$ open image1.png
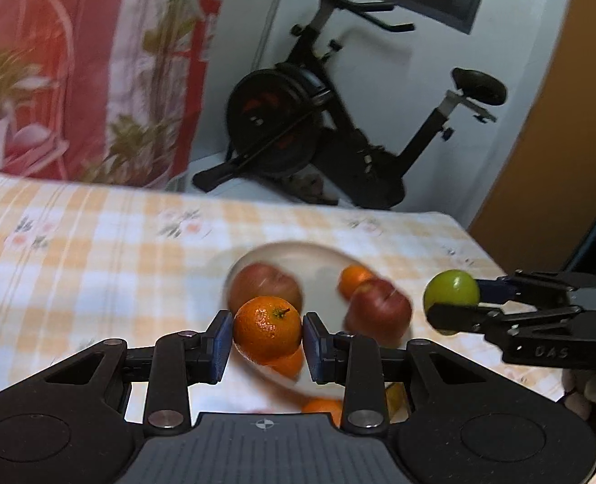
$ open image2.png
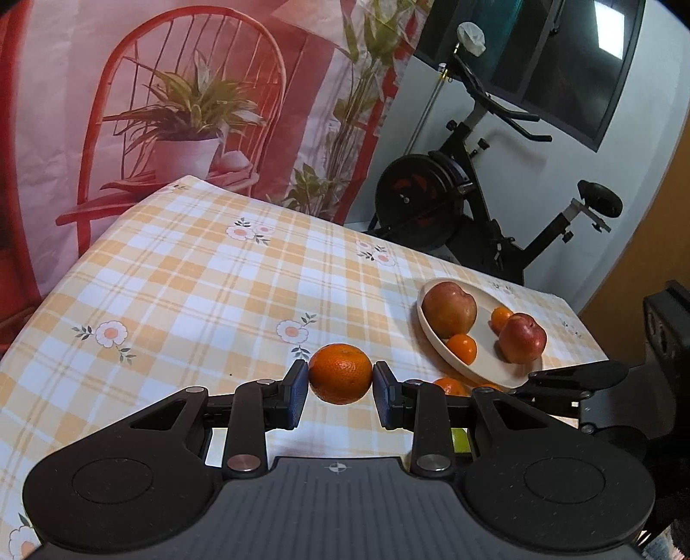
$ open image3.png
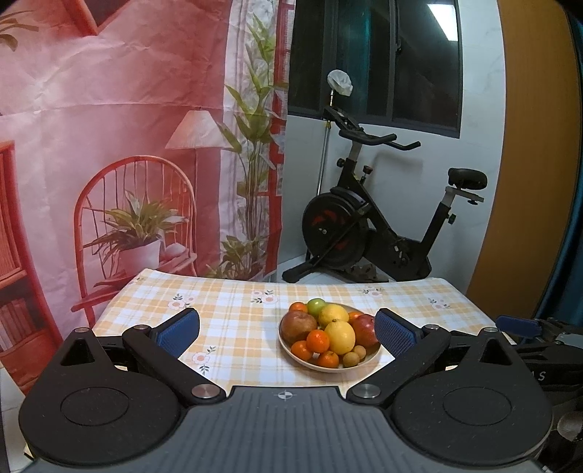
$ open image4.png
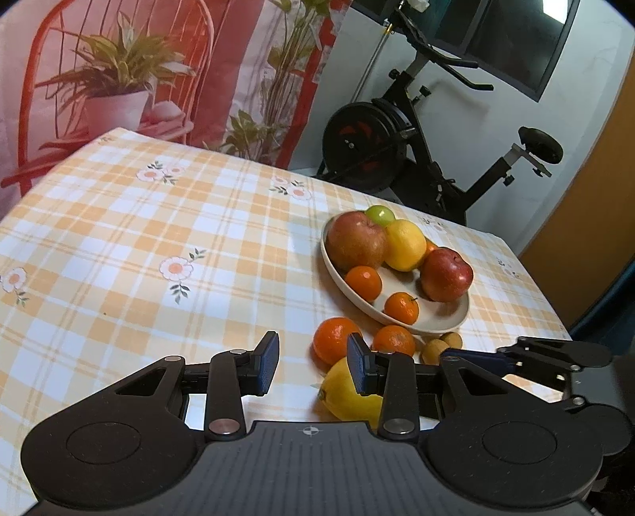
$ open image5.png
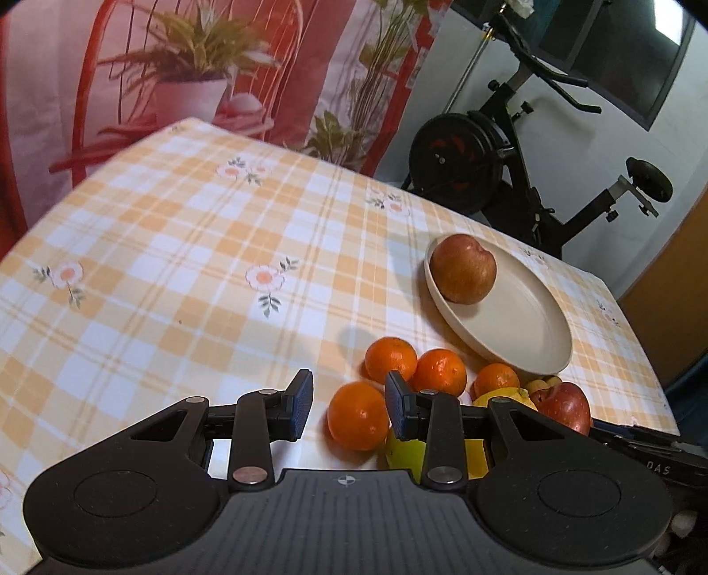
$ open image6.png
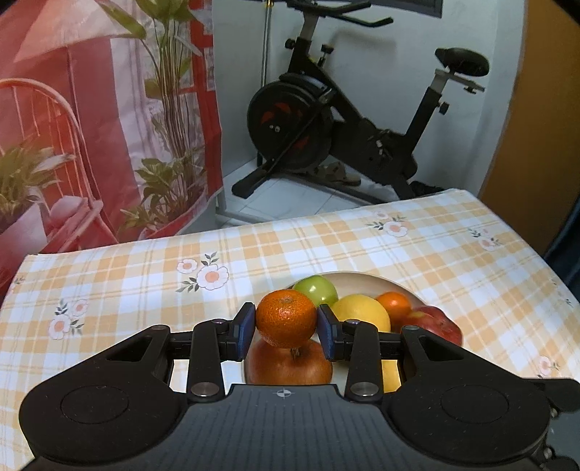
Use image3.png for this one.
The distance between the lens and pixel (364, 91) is 174.9 centimeters.
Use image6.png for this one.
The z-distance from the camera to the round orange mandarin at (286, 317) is 15.0 centimeters.
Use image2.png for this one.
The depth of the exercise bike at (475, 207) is 127.7 centimeters.
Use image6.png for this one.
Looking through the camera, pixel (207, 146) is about 82.0 centimeters away.
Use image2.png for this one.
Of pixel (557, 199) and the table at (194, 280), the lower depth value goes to the table at (194, 280).
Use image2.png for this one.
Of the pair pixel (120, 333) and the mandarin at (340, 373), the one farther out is pixel (120, 333).
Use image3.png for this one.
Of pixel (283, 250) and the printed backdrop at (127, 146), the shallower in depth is the printed backdrop at (127, 146).
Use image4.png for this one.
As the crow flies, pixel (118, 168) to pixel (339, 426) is 41.9 centimeters.
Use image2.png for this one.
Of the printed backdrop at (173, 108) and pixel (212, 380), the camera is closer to pixel (212, 380).
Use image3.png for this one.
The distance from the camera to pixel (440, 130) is 136.7 centimeters.
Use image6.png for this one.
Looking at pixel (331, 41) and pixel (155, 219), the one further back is pixel (331, 41).
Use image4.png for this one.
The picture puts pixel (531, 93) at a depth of 94.5 centimeters.
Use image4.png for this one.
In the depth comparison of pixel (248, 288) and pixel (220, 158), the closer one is pixel (248, 288).
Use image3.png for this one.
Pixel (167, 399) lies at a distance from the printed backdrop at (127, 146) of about 70.3 centimeters.
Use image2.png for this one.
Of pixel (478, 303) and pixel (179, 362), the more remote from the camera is pixel (478, 303).
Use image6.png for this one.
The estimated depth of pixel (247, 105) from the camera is 133.0 centimeters.
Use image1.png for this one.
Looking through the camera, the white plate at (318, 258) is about 39.6 centimeters away.
